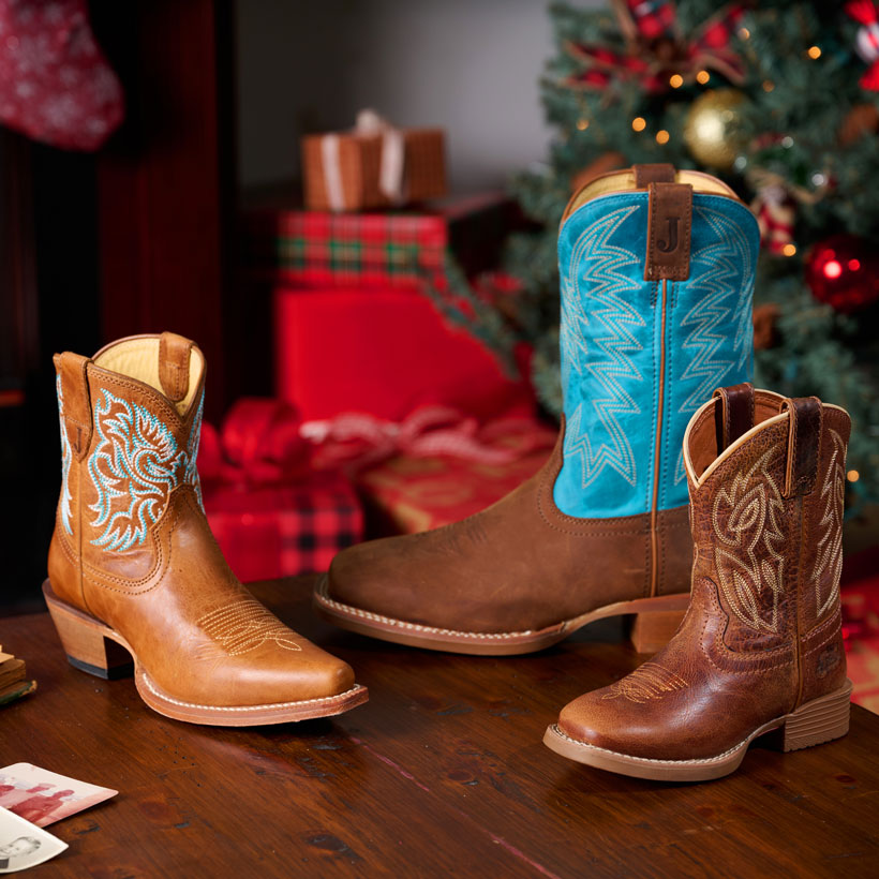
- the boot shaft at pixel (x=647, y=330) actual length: 8.8 in.
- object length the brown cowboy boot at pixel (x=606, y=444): 13.7 in.
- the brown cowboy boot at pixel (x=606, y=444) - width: 3.6 in.
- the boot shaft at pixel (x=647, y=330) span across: 4.8 in.
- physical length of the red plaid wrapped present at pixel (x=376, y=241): 11.9 in.
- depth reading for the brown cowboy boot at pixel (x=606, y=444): 46.3 in.
